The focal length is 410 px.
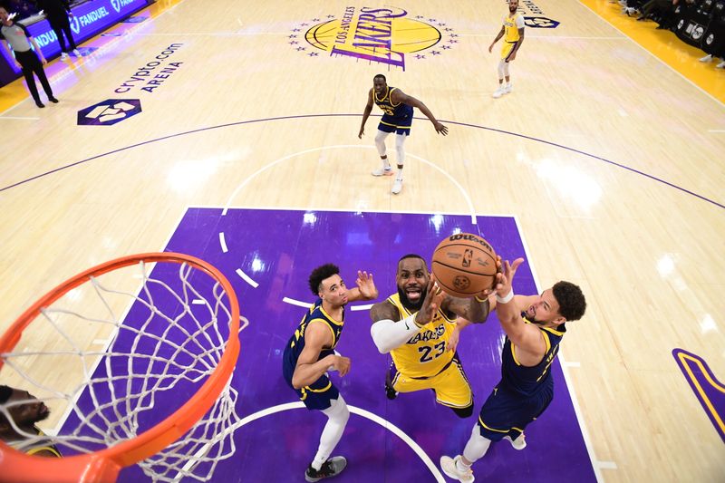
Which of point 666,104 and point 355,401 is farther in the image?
point 666,104

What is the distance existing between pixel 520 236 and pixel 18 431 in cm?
536

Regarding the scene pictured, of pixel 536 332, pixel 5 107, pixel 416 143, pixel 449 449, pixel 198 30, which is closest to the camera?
pixel 536 332

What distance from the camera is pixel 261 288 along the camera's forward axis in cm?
490

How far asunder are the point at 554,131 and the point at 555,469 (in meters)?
6.36

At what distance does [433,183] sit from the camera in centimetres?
655

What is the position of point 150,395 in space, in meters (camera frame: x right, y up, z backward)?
(-2.03, -1.48, -3.89)

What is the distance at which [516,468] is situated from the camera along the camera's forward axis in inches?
134

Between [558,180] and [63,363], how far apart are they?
711cm

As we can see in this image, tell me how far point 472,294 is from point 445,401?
1.30 metres

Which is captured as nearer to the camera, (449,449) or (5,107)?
(449,449)

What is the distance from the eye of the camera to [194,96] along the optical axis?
365 inches

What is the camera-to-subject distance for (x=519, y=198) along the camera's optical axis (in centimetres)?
624

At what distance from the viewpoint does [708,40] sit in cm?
1046

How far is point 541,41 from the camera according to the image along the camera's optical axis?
1184 centimetres

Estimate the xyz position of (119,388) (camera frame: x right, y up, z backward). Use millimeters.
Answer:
(-2378, -1435, -3961)

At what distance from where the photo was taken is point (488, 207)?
19.9 feet

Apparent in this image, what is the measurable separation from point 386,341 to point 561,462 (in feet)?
6.92

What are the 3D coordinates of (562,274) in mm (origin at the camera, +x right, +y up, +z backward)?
(2493, -407, -5055)

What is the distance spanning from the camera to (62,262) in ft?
17.5

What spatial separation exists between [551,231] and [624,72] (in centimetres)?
710

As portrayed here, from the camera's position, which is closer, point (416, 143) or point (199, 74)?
point (416, 143)

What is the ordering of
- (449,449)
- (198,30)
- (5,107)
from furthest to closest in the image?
(198,30), (5,107), (449,449)
